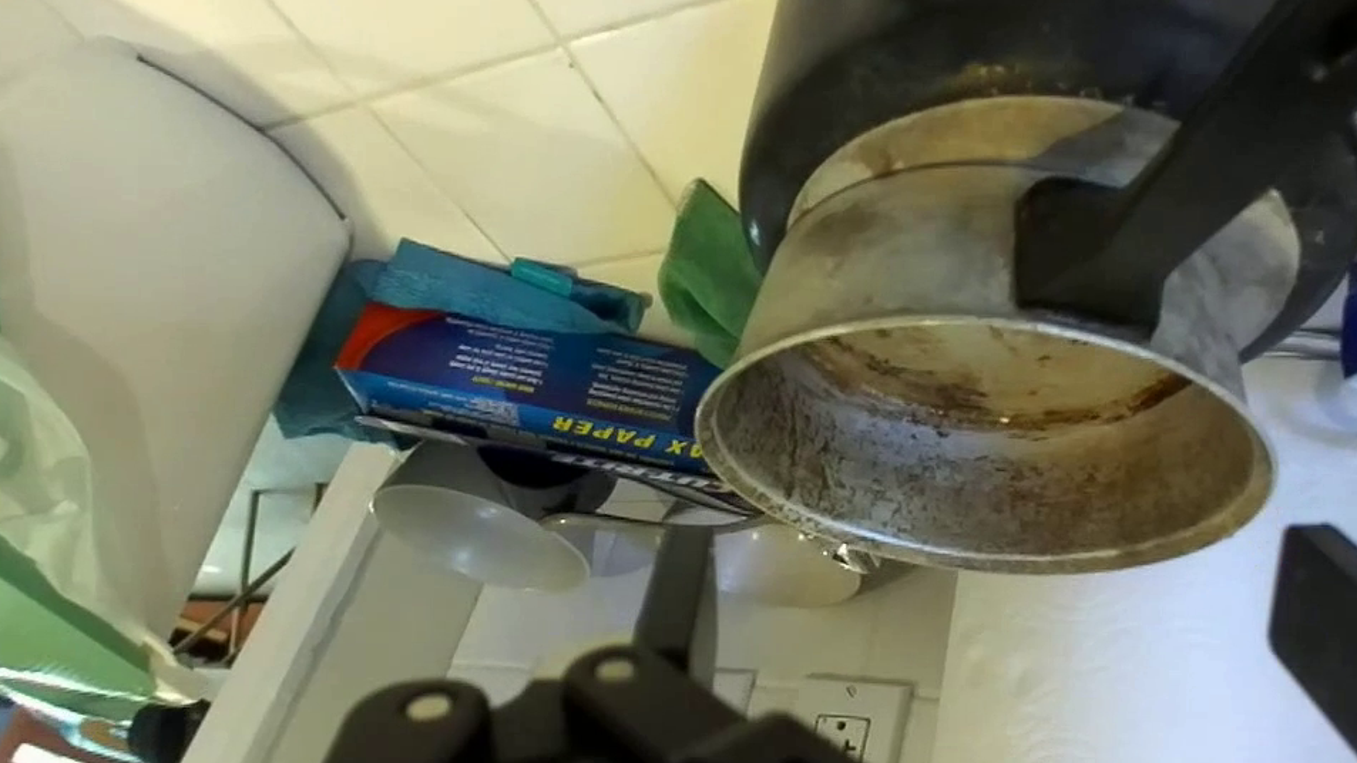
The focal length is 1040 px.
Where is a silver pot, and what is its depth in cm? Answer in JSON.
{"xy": [966, 432], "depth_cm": 37.5}
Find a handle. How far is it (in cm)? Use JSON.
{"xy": [1105, 239], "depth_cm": 21.0}
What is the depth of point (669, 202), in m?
0.47
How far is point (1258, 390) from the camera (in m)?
0.46
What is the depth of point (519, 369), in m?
0.53
